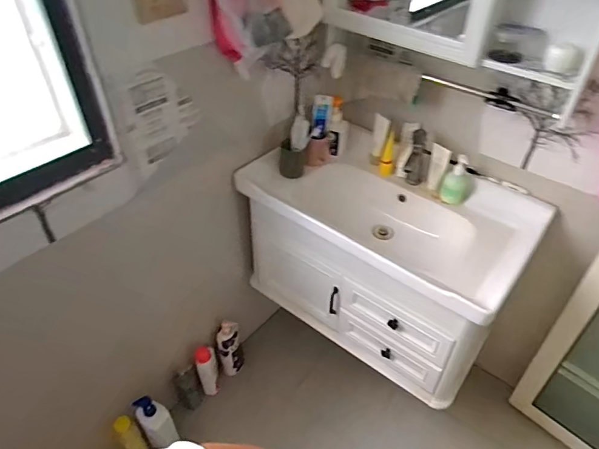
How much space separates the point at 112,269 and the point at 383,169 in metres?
0.841

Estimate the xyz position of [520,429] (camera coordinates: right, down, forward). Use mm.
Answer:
(777, 721, 1506)

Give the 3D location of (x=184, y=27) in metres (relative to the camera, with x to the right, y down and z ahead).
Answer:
(-0.247, -0.425, 0.975)

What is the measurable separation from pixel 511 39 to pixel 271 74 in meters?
0.639

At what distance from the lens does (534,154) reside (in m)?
1.160

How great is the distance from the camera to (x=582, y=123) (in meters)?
1.041

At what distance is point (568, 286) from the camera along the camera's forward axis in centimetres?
136.4

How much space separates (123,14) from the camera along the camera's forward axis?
0.885 meters

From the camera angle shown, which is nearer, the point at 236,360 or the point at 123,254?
the point at 123,254

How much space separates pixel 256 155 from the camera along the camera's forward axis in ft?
4.539

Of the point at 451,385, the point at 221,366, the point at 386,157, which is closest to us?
the point at 451,385

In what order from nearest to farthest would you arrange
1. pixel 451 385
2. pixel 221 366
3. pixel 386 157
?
pixel 451 385 → pixel 386 157 → pixel 221 366

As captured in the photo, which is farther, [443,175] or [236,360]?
[236,360]

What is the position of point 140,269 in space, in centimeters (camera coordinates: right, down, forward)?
(-46.4, 13.3, 133.5)

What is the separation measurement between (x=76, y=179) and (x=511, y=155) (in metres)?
1.088

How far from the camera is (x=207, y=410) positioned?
165.7 centimetres

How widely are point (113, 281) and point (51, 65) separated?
0.578 metres

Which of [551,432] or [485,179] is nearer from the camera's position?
[485,179]

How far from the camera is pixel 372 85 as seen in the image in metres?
1.332

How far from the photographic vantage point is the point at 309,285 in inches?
53.90

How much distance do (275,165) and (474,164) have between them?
1.937ft

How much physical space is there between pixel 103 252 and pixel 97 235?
0.093 metres

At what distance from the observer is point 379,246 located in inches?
53.97
